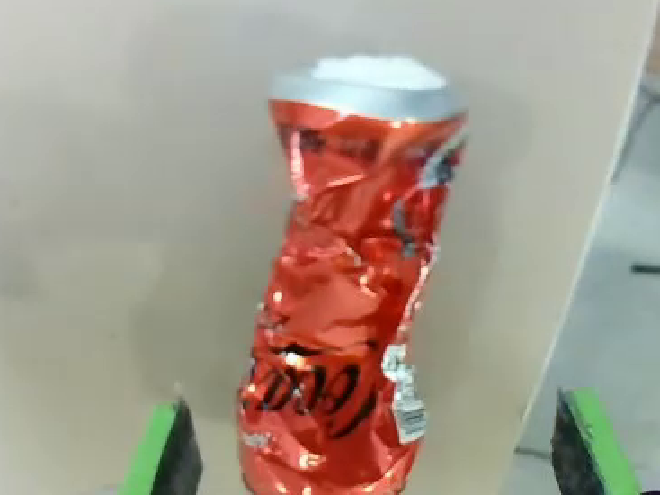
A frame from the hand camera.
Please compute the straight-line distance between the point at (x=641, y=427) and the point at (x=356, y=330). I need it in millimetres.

1370

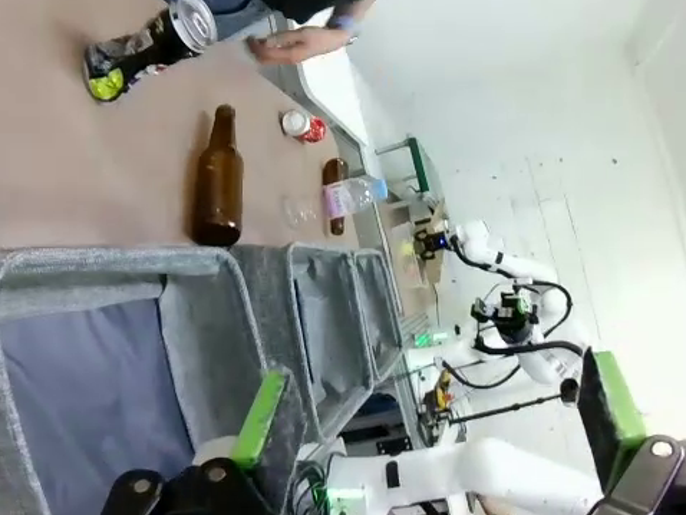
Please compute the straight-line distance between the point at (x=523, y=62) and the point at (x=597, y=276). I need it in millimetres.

1603

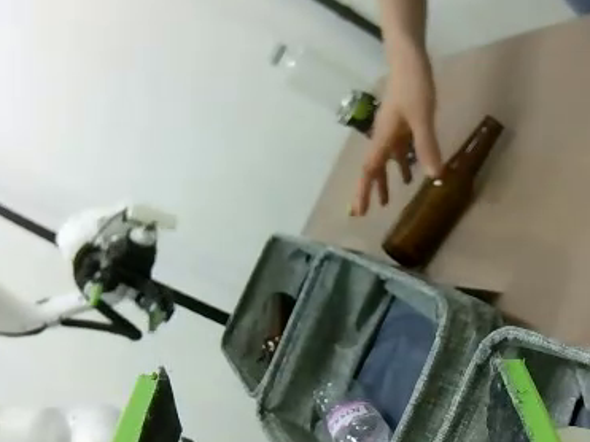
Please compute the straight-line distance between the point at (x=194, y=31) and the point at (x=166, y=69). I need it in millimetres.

151

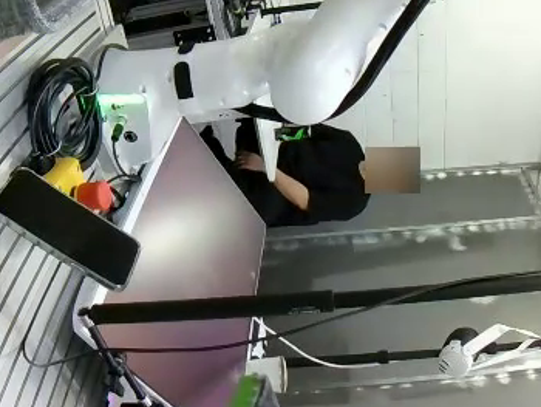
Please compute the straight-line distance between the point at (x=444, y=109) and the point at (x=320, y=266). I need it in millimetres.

1444

